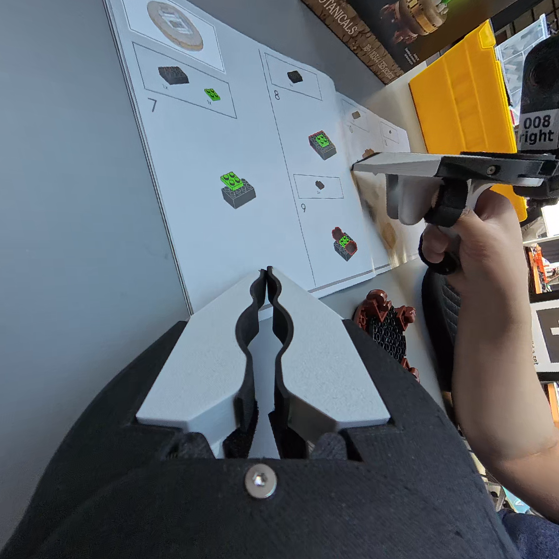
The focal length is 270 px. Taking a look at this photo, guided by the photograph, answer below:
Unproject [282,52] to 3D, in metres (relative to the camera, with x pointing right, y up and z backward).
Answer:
(0.002, 0.170, -0.212)

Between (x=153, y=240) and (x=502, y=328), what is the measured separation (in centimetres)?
32.2

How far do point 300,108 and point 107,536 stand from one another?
0.812 ft

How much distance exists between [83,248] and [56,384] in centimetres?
4.7

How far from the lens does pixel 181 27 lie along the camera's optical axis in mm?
146

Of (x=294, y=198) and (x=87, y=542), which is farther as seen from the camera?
(x=294, y=198)

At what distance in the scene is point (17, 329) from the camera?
0.259 feet

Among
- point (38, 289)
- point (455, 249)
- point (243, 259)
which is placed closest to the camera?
point (38, 289)

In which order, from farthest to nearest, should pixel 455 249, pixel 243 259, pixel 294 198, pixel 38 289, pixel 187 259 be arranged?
pixel 455 249
pixel 294 198
pixel 243 259
pixel 187 259
pixel 38 289

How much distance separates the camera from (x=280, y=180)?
18.3cm

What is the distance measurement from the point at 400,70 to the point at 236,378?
429mm

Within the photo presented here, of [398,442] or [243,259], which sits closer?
[398,442]

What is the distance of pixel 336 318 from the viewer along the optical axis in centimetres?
9.7

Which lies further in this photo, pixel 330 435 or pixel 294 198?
pixel 294 198

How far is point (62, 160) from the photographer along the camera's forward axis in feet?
0.316

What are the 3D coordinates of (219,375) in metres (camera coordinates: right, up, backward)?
(-0.017, -0.027, -0.073)

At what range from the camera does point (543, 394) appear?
30.4cm

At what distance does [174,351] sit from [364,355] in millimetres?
58

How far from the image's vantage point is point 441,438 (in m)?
0.060

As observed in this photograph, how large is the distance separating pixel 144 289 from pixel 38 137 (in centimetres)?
6.2

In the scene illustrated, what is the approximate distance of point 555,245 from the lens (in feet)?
14.483

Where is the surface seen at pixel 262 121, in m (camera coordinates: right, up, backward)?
(-0.011, 0.102, -0.180)

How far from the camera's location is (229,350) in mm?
82
